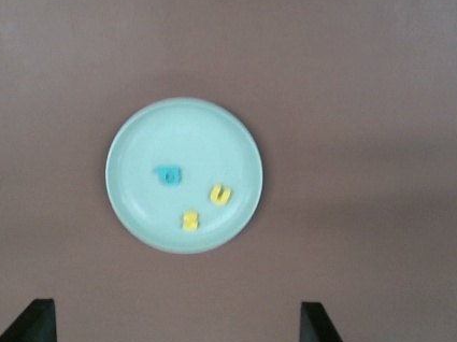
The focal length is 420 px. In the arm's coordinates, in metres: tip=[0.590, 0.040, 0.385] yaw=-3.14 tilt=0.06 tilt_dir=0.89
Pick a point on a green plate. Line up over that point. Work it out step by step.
Green plate: at (193, 136)
Going straight down, the gripper lands at: (209, 156)
Error right in the image ≈ -0.022 m
Error up in the image ≈ 0.028 m
Image right, in the arm's axes = (cos(yaw), sin(yaw)) = (cos(-3.14), sin(-3.14)) = (-1.000, -0.002)
Image up, in the arm's axes = (-sin(yaw), cos(yaw)) = (0.002, -1.000)
Move = error right × image right + error up × image up = -0.022 × (-1.000, -0.002) + 0.028 × (0.002, -1.000) = (0.022, -0.028) m
New position = tip + move = (0.590, 0.040) + (0.022, -0.028) = (0.612, 0.012) m
Length of the move = √(0.022² + (-0.028)²) = 0.036 m
Lined up already (within 0.02 m)? 0.036 ≥ 0.02, so no
